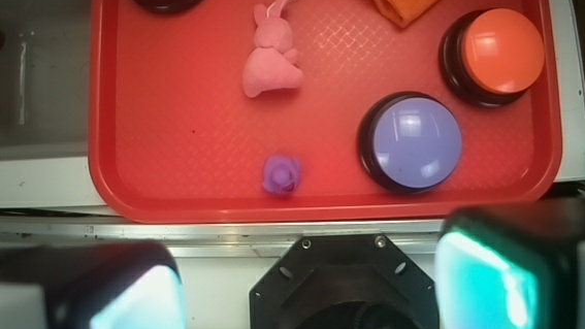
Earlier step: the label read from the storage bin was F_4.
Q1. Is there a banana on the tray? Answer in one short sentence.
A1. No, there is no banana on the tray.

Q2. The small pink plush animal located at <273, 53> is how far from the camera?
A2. roughly 26.0 centimeters

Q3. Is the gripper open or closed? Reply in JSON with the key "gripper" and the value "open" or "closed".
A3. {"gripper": "open"}

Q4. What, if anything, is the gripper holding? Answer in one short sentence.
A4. The gripper isn't holding anything.

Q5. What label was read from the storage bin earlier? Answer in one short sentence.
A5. The label read from the storage bin was F_4.

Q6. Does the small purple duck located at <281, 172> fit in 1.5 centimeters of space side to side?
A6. no

